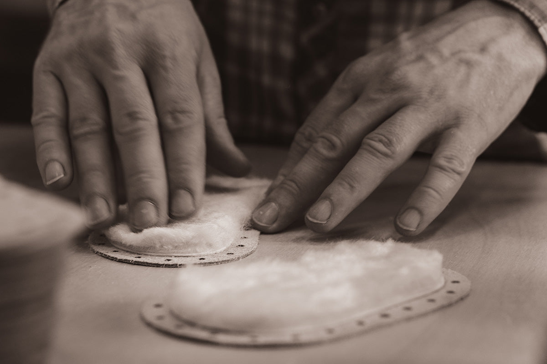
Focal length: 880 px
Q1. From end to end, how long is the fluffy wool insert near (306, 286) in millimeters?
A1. 120 millimeters

